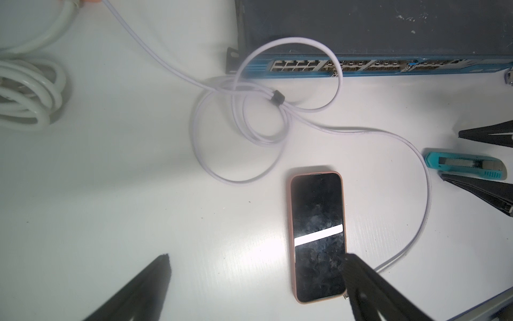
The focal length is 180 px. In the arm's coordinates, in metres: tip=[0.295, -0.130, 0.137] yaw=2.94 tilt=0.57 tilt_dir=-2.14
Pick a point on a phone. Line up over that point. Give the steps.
Phone: pixel (316, 198)
Where the gripper would land: (233, 211)
Offset right in the picture ≈ 0.104 m
Offset up in the picture ≈ 0.012 m
Picture right, in the arm's axes = (cos(yaw), sin(yaw)) = (cos(2.94), sin(2.94)) = (-0.980, 0.200)
Picture up, in the arm's axes = (-sin(yaw), cos(yaw)) = (-0.200, -0.980)
Move = offset right × picture right + offset up × picture up = 0.104 × (-0.980, 0.200) + 0.012 × (-0.200, -0.980) = (-0.104, 0.009) m
Goal = tip + move = (0.295, -0.130) + (-0.104, 0.009) = (0.191, -0.121) m
Length of the move = √((-0.104)² + 0.009²) = 0.104 m
Lined up to begin with (within 0.02 m)? 0.104 ≥ 0.02, so no
